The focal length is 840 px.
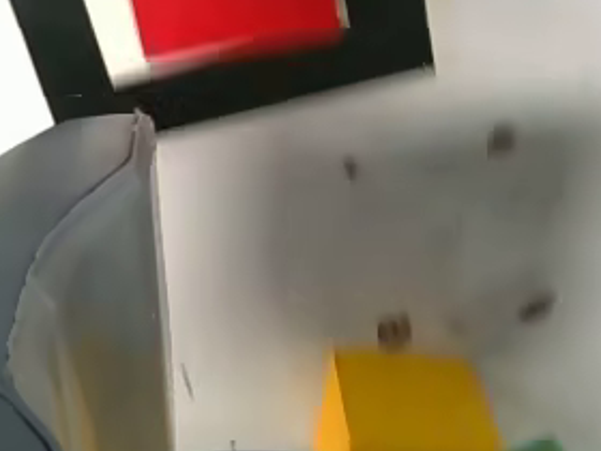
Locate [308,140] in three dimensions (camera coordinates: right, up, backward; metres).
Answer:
(0.001, 0.022, -0.224)

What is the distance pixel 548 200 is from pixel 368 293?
0.054 meters

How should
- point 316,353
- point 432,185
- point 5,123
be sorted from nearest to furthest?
point 5,123, point 432,185, point 316,353

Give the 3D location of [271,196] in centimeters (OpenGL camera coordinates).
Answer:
(-0.8, 0.8, -23.1)

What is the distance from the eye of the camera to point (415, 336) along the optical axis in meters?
0.258

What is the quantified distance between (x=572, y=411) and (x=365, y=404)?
0.072 m

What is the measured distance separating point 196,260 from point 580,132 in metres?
0.106

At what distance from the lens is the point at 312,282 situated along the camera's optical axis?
24.6 centimetres

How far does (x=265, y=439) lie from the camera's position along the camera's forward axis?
274mm

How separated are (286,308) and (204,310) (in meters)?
0.024

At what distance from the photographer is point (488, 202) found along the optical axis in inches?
9.36

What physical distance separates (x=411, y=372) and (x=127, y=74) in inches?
4.73

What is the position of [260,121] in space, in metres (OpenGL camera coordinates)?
(-0.011, 0.027, -0.220)

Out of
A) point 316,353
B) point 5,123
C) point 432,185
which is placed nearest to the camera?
point 5,123

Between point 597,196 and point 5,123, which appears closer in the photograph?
point 5,123

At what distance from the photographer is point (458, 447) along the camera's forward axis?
0.233m

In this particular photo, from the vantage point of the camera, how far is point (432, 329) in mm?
257

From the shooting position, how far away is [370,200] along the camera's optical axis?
234mm

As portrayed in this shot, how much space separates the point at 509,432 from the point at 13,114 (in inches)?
7.10

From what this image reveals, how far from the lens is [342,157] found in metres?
0.227

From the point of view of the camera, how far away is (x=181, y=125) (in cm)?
21.9

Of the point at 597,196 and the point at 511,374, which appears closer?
the point at 597,196

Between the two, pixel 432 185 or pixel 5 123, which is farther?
pixel 432 185
